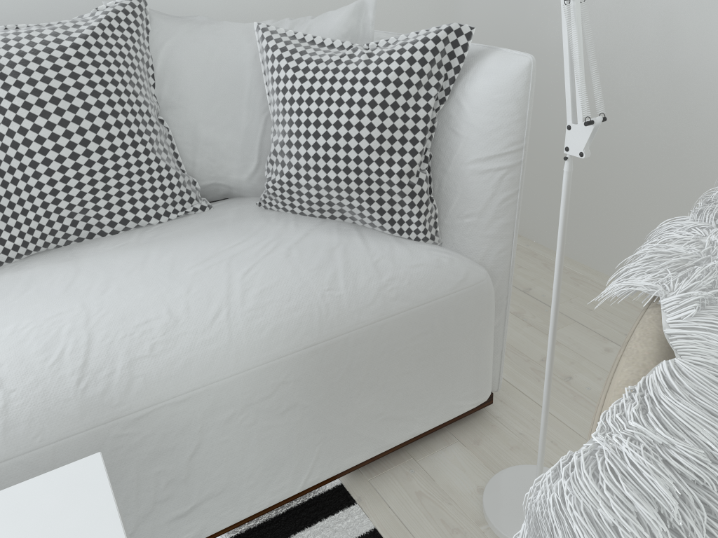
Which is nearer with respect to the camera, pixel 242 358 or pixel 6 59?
pixel 242 358

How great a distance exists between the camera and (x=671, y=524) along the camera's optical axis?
0.38 meters

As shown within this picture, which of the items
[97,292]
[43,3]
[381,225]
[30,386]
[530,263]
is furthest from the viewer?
[530,263]

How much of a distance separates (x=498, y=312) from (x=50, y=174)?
92 centimetres

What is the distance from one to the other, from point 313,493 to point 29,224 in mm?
752

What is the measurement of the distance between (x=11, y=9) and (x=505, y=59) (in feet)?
4.05

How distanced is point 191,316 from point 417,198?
49cm

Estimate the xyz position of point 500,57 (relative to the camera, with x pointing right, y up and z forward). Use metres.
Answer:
(0.26, 0.39, 1.14)

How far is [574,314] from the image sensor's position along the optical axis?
175cm

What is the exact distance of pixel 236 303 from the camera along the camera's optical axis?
1046mm

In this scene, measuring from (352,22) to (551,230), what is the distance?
1.07 meters

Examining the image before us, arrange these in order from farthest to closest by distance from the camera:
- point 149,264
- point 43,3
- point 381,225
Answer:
point 43,3, point 381,225, point 149,264

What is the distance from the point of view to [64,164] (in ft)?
3.83

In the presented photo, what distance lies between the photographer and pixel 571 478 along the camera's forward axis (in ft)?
1.28

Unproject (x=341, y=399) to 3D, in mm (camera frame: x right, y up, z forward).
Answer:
(-31, -235, 1119)

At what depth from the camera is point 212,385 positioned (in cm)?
98

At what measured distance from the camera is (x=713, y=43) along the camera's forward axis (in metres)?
1.45

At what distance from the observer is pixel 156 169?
127 centimetres

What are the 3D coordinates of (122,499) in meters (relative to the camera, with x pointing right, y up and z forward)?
(-0.37, -0.36, 0.96)

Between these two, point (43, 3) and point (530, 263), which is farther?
point (530, 263)

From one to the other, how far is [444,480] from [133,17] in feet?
3.80

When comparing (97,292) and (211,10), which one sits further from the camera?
(211,10)

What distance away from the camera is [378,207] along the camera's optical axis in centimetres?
124
